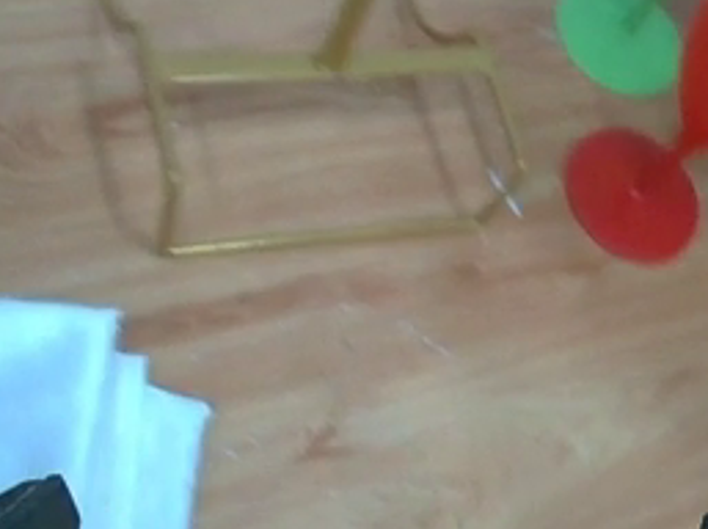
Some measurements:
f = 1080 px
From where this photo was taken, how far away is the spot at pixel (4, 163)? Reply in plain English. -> 43.3 centimetres, roughly.
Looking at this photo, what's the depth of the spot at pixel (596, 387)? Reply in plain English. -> It's about 47.7 centimetres away.
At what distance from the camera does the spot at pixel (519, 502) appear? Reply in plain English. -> Depth: 44.0 centimetres.
